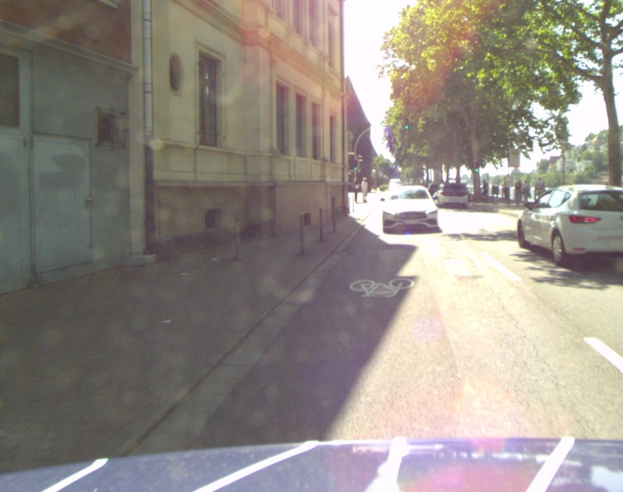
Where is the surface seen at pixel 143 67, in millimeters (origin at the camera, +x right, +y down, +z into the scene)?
(-2932, -3249, 9355)

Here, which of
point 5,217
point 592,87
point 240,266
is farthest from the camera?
point 592,87

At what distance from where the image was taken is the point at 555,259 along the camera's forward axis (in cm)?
910

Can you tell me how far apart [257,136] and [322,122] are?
572 centimetres

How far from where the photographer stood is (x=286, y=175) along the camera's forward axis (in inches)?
603

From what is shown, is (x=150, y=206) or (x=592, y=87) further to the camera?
(x=592, y=87)

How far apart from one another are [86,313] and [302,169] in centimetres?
1041

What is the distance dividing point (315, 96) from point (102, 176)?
10182 mm

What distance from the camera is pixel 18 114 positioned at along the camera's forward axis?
7635mm

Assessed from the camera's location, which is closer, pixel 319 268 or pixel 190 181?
pixel 319 268

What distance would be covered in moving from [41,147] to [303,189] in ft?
29.5

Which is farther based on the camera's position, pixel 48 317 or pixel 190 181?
pixel 190 181

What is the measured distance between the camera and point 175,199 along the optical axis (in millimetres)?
10694

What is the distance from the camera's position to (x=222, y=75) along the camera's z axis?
40.1 feet

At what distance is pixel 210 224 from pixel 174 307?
5441 millimetres

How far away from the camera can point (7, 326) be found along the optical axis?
21.8 feet

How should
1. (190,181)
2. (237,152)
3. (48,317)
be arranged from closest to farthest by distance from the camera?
(48,317)
(190,181)
(237,152)

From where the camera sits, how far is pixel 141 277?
934 centimetres

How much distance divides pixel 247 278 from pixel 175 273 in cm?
136

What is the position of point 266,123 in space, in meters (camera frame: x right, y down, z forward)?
(-1.11, -3.38, 13.77)

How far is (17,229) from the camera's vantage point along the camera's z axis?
773 centimetres

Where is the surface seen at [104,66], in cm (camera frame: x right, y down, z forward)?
(-332, -300, 869)

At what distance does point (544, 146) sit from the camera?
3696cm
